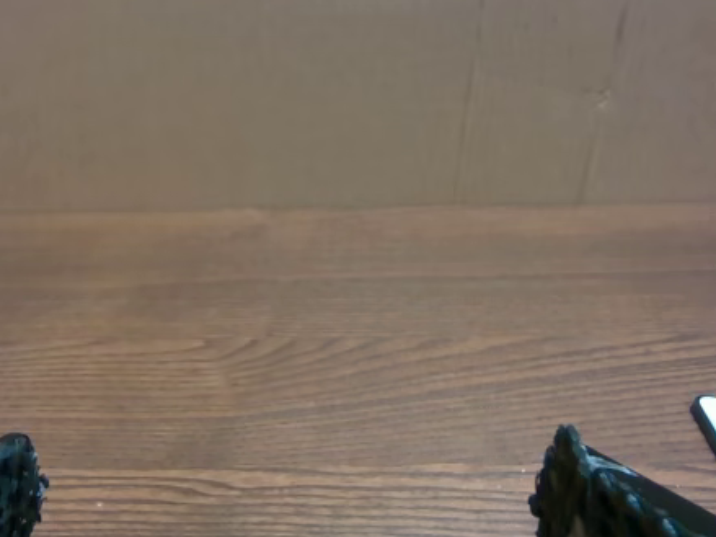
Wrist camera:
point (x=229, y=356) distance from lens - 38 cm
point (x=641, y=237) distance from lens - 57 cm
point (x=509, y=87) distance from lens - 57 cm
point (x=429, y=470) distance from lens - 30 cm
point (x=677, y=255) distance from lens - 54 cm
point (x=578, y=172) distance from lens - 62 cm
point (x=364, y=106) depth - 56 cm
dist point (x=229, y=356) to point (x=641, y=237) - 44 cm
